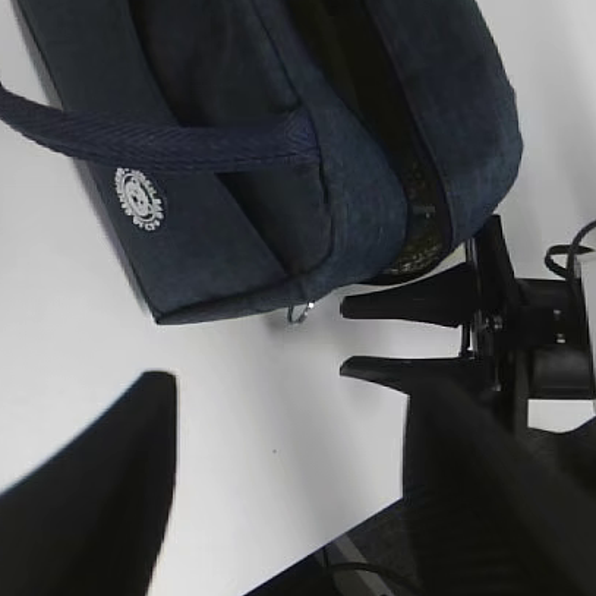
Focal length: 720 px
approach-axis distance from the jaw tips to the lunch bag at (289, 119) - 14.0 centimetres.
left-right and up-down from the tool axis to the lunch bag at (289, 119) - Left: 0.1 centimetres, up: 2.7 centimetres.
